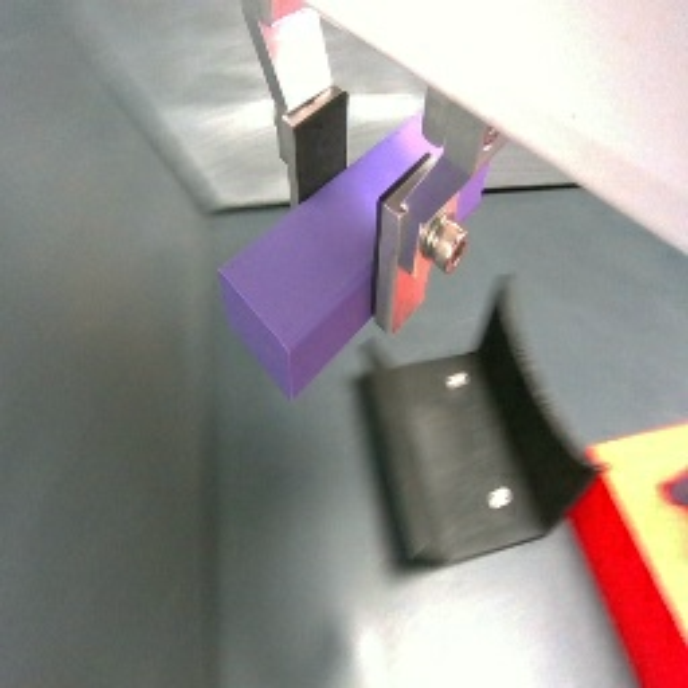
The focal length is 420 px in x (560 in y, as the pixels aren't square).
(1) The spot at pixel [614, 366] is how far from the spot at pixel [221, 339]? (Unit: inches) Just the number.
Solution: 13.4
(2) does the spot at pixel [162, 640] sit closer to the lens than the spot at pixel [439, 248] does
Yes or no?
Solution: No
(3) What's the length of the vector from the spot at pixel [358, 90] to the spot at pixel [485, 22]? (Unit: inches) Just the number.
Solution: 16.3
